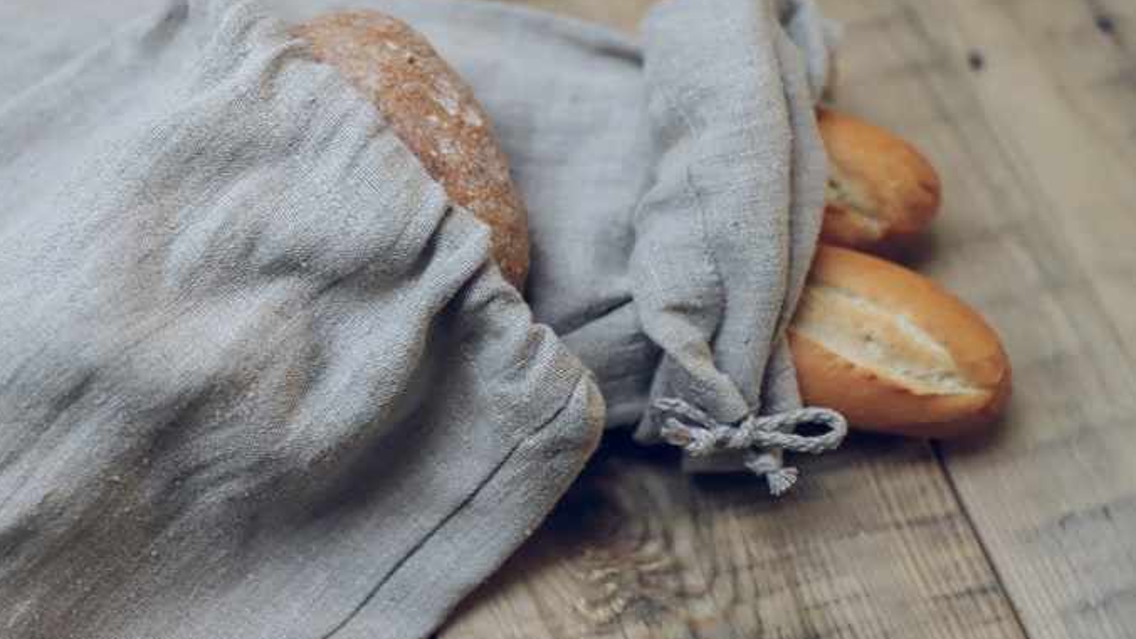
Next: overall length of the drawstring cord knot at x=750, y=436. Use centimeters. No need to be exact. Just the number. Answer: 6
